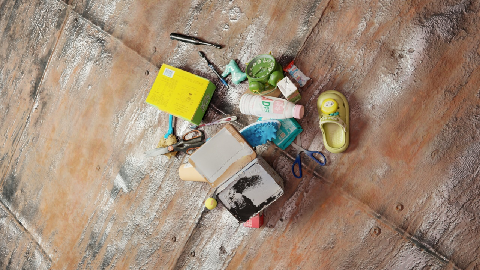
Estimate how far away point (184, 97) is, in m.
1.180
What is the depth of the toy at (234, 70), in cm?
117.2
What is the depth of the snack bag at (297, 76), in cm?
108.3
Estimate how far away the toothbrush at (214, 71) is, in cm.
120.2
